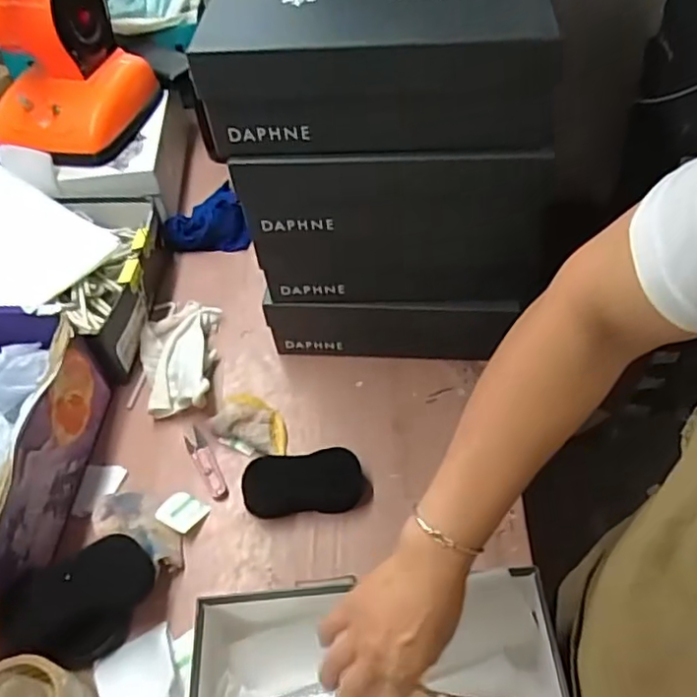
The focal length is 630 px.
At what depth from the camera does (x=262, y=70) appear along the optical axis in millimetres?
517

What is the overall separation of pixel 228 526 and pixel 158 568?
0.280 ft

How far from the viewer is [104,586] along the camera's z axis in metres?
0.582

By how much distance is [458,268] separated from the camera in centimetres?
68.3

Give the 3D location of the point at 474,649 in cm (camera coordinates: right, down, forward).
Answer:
(11.2, 26.7, 53.8)

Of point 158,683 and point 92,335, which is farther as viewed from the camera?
point 92,335

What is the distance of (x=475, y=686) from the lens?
547 millimetres

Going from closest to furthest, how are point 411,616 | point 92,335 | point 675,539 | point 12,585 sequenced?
point 675,539
point 411,616
point 12,585
point 92,335

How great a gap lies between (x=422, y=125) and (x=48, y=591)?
527 millimetres

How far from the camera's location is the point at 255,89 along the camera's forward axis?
1.739ft

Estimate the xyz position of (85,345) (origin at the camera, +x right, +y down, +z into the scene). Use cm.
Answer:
(-29.1, -0.3, 70.6)

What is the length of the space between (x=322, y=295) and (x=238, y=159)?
190mm

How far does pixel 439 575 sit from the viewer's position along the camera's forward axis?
0.423 metres

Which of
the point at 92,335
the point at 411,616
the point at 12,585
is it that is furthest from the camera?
the point at 92,335

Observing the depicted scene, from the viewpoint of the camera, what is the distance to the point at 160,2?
1.075 meters

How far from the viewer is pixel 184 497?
683 mm

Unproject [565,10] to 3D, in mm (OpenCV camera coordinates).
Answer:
(365, -564, 1063)

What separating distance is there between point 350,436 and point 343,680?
307 mm

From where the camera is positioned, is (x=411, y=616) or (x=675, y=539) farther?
(x=411, y=616)

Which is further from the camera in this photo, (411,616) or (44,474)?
(44,474)

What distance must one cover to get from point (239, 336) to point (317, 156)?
32.7 cm

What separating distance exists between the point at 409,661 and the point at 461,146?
424mm

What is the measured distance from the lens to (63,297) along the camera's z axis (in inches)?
31.27
